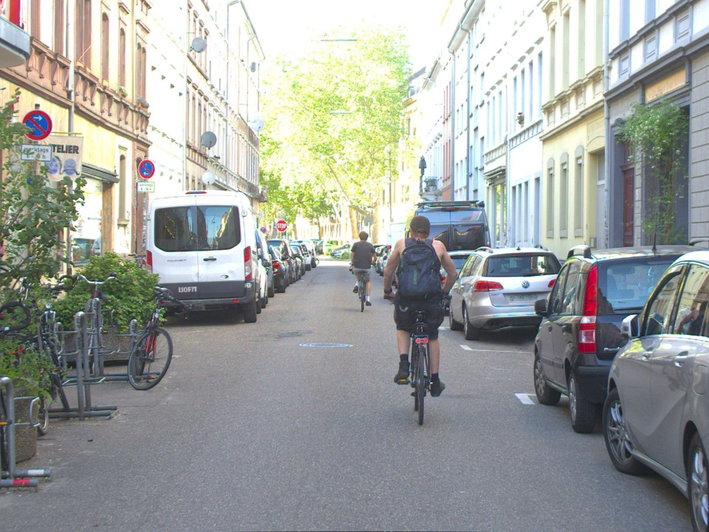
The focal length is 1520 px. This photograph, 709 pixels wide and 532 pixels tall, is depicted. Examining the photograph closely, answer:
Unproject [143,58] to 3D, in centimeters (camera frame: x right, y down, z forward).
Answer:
(-603, -587, 4327)

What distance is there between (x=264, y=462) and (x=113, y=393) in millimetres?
5280

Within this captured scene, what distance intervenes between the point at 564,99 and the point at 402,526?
34335mm

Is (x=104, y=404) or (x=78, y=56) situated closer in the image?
(x=104, y=404)

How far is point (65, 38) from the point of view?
104 feet

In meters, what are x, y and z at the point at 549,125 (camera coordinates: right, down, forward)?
(5.95, -4.26, 46.33)

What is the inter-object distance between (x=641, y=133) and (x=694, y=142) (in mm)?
1923

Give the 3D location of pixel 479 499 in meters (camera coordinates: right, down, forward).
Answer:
(0.76, 1.41, 9.21)

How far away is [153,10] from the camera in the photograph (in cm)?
4493

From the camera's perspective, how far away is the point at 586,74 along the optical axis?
38.8 metres

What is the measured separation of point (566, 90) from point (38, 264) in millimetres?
33790

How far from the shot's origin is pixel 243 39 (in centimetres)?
7903

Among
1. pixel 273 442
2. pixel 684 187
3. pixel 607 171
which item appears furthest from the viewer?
pixel 607 171

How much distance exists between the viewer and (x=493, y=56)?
6424 centimetres

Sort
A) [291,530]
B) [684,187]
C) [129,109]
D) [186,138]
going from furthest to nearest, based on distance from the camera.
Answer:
1. [186,138]
2. [129,109]
3. [684,187]
4. [291,530]

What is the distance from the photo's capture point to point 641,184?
3214 centimetres

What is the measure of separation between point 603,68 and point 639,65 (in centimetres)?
462

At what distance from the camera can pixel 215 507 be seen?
28.7 ft

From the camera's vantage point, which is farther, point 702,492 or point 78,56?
point 78,56

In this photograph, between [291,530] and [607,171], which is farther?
[607,171]

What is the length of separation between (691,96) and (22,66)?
36.8ft

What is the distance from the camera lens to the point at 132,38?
41094 mm

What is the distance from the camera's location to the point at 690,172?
85.7 feet
